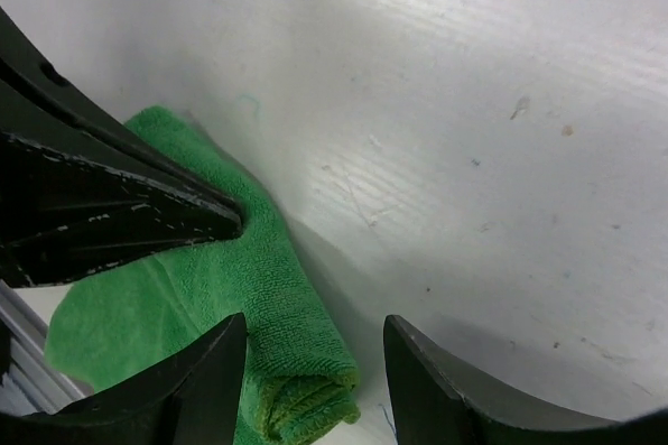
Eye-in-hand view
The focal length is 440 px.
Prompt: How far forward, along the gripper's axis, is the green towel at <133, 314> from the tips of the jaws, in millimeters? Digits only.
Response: 52

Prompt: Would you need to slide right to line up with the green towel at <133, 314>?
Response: No.

